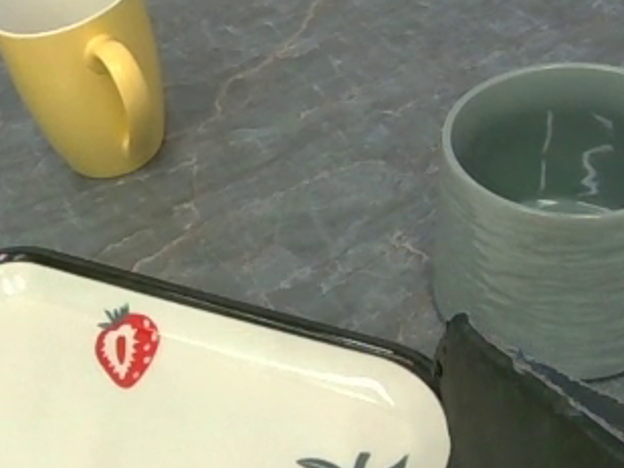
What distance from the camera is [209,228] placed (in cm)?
44.2

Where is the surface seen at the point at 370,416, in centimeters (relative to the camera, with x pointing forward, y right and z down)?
(34.6, 2.2, 7.2)

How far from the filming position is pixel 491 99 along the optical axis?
0.355 metres

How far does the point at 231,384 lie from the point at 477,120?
5.77 inches

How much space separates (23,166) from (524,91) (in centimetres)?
29.1

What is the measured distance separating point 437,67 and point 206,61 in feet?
0.471

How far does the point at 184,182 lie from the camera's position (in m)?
0.471

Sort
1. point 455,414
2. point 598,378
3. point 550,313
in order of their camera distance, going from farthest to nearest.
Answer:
point 598,378 > point 550,313 > point 455,414

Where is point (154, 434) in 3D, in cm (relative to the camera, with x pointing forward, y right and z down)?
(35.2, -6.5, 8.3)

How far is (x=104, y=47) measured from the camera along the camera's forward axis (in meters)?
0.402

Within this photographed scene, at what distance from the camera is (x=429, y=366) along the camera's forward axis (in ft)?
1.141

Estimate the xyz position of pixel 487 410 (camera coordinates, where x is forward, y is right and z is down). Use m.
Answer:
(0.130, 0.025, 0.026)

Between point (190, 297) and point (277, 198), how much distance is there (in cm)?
8.5

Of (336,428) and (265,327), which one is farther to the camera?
(265,327)

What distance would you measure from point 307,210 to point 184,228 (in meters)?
0.063

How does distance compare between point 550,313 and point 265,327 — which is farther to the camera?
point 265,327

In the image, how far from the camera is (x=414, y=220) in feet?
1.401

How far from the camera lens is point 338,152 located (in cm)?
47.2

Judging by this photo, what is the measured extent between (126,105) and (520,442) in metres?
0.319

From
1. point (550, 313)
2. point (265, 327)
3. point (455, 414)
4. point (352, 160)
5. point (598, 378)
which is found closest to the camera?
point (455, 414)

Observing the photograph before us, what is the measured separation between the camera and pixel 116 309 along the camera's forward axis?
0.401m

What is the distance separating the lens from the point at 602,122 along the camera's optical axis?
13.98 inches
